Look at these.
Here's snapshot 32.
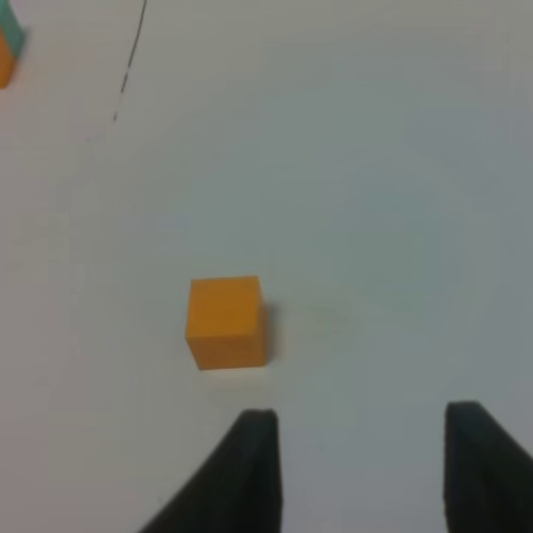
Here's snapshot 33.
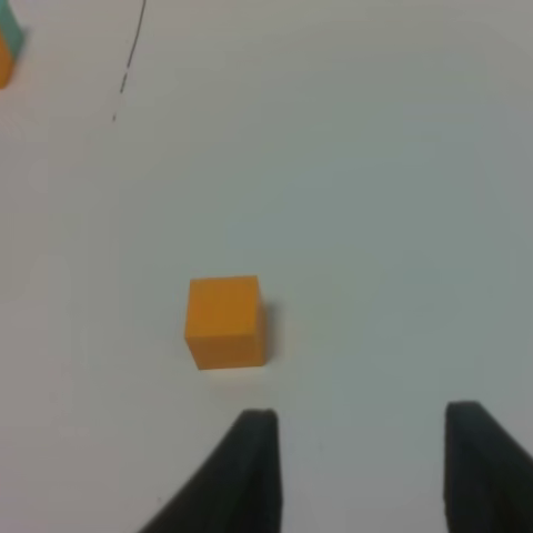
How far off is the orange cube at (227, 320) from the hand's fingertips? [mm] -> ~263 mm
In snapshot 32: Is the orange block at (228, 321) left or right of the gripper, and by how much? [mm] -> Left: 61 mm
